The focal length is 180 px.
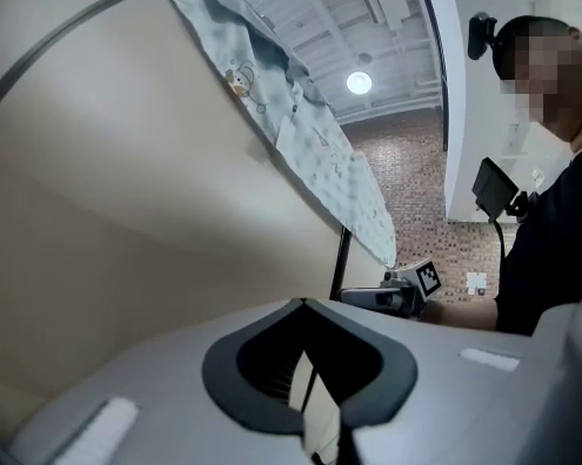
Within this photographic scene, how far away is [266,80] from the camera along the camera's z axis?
0.327 meters

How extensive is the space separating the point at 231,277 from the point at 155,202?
17.9 centimetres

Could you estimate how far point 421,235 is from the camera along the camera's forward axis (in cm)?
245.4

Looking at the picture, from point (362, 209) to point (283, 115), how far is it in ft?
1.784

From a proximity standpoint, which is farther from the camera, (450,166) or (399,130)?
(399,130)

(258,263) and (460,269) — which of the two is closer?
(258,263)

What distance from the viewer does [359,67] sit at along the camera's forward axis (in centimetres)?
281.6

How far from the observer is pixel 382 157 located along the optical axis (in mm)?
3332

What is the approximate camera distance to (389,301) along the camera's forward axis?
292 mm

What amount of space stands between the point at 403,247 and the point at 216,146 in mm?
3061

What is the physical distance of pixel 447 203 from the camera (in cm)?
212.1

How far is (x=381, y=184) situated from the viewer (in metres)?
3.174

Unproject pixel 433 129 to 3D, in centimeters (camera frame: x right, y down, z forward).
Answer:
(303.2, -213.3, 271.4)

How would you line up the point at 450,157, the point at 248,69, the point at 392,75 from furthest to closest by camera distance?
the point at 392,75 > the point at 450,157 > the point at 248,69

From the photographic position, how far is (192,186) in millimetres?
256

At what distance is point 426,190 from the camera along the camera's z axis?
8.445 feet

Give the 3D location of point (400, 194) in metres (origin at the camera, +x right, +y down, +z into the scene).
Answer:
(2.020, -0.675, 2.874)

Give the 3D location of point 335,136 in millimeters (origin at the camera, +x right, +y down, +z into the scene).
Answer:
(170, -368, 607)

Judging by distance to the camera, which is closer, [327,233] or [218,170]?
[218,170]

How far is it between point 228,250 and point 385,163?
389.6 cm

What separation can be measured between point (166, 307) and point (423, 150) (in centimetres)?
417.6

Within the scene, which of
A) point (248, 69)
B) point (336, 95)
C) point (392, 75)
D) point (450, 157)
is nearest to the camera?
point (248, 69)

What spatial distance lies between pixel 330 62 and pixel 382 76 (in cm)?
126.2
